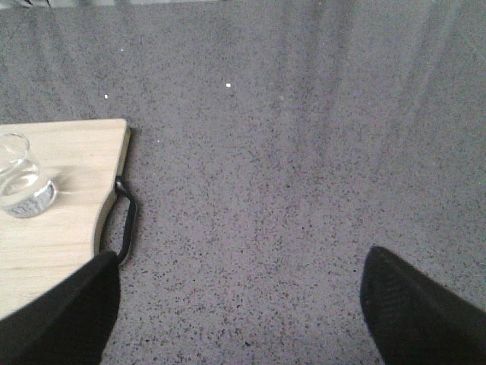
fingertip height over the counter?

~175 mm

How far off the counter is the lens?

~284 mm

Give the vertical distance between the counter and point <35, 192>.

~41 mm

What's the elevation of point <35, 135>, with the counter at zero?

~18 mm

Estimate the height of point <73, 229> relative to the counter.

~18 mm

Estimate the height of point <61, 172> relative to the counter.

~18 mm

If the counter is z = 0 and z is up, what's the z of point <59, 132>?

~18 mm

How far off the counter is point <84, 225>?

~18 mm

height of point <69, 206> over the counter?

~18 mm

